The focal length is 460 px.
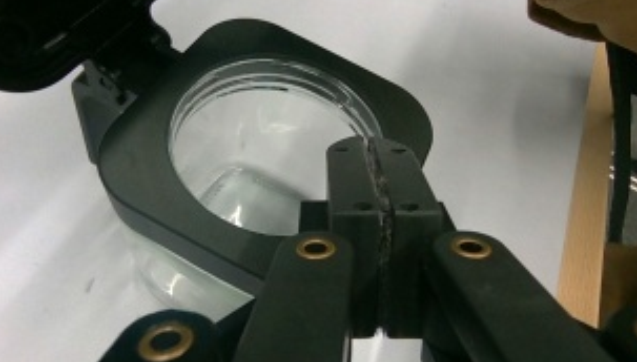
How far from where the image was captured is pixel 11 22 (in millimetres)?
104

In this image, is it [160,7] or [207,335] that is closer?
[207,335]

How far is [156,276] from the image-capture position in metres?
0.17

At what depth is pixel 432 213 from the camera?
0.08 meters

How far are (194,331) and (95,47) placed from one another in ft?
0.31

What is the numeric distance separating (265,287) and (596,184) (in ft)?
0.81

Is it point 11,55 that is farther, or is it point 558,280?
point 558,280

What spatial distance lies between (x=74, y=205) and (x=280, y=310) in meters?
0.15

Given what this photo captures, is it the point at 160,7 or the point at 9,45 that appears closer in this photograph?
the point at 9,45

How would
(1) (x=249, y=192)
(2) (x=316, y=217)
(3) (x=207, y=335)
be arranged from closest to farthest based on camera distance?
(3) (x=207, y=335)
(2) (x=316, y=217)
(1) (x=249, y=192)

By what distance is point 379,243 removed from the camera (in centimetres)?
8.4

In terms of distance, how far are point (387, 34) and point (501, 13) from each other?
9.9cm

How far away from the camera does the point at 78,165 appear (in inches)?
7.57

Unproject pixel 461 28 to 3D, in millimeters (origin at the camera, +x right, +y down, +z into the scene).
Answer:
(95, -101, 300)

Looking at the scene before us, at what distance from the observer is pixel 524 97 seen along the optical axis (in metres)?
0.28

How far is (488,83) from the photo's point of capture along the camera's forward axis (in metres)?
0.28

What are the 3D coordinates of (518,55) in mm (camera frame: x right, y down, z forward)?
(132, -83, 297)

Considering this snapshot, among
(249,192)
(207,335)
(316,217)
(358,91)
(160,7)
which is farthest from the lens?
(160,7)

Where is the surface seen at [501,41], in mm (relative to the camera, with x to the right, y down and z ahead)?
(123, -94, 302)

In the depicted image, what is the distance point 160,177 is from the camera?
0.347 feet

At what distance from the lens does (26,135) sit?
7.66 inches

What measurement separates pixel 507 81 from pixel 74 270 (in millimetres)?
254
